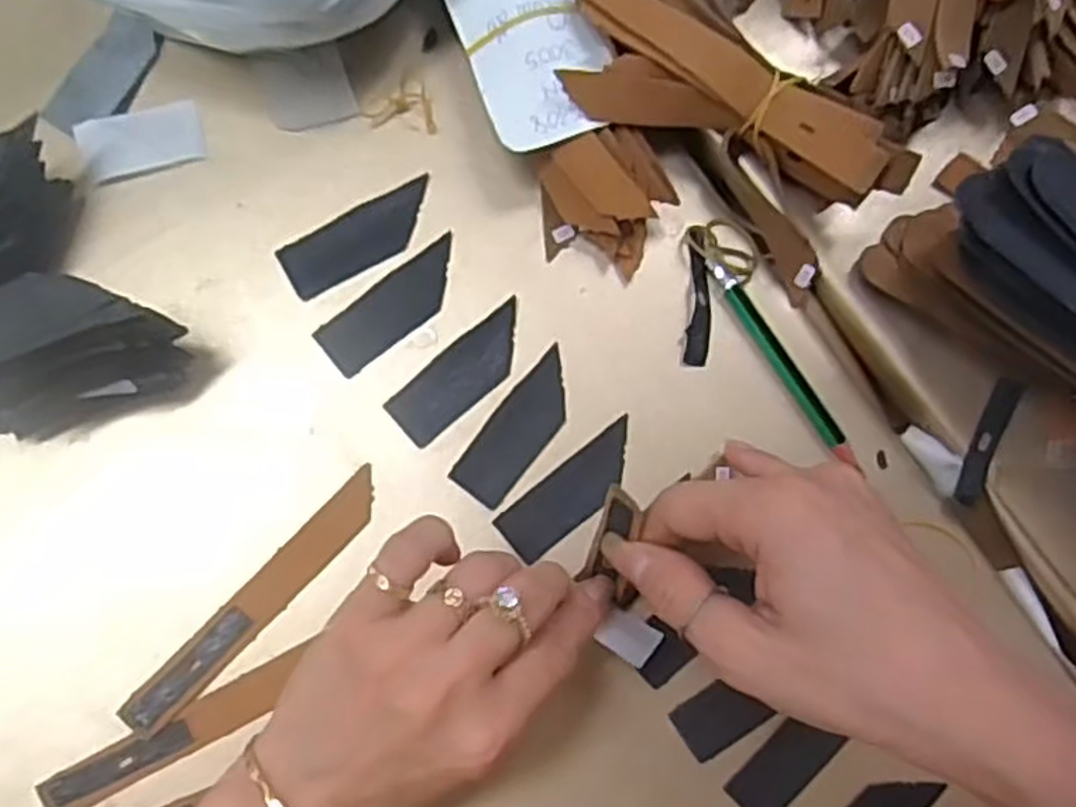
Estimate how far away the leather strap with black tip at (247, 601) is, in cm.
32.7
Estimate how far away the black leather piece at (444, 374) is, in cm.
33.7
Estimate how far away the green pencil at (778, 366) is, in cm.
34.1
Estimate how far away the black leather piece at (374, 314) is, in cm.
33.9
